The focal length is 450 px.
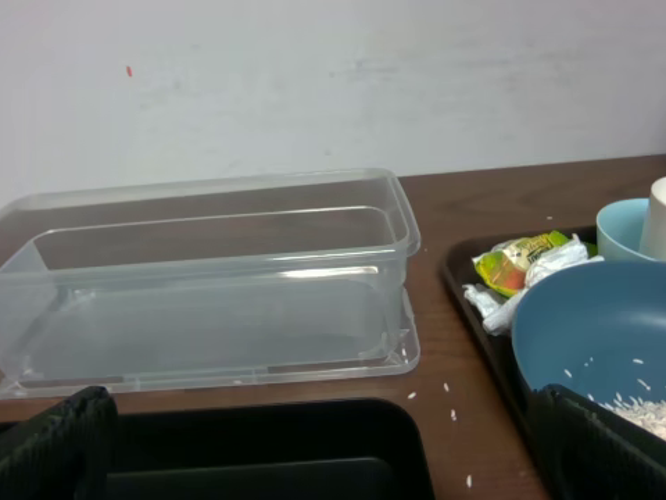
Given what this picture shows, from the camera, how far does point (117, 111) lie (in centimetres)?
54.7

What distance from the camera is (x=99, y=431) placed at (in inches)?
3.55

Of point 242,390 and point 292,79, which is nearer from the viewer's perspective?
point 242,390

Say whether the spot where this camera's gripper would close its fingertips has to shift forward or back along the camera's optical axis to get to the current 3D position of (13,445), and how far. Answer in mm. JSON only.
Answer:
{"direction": "back", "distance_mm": 27}

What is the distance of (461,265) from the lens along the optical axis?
16.31 inches

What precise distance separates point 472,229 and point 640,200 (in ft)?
0.495

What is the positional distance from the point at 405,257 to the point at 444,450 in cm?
11.6

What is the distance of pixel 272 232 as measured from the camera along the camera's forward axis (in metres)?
0.388

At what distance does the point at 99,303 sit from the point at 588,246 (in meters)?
0.404

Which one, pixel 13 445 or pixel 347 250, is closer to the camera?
pixel 13 445

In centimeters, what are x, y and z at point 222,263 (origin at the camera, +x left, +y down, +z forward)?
(6.6, 0.8, 26.6)

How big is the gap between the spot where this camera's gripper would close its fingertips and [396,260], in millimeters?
186

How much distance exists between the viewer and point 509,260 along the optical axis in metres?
0.374

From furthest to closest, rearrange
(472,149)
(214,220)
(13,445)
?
1. (472,149)
2. (214,220)
3. (13,445)

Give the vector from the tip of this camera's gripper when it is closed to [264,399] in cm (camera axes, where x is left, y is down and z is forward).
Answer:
(4.3, 6.7, 20.9)

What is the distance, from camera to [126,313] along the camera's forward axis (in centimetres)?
29.0

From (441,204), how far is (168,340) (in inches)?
14.06

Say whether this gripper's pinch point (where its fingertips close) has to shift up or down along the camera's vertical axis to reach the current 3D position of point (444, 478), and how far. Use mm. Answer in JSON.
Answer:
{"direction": "down", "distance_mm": 93}

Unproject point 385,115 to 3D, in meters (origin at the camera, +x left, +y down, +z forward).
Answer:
(-0.066, -0.171, 0.578)

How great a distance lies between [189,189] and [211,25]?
247mm

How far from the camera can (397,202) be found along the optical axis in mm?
313

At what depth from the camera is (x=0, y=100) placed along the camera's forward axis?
0.529 metres

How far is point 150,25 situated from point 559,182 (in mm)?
526

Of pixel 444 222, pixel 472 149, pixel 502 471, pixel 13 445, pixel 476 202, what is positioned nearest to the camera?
pixel 13 445

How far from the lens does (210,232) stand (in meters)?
0.388

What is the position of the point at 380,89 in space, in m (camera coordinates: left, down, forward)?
(-0.059, -0.199, 0.561)

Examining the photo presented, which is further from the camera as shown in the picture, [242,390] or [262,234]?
[262,234]
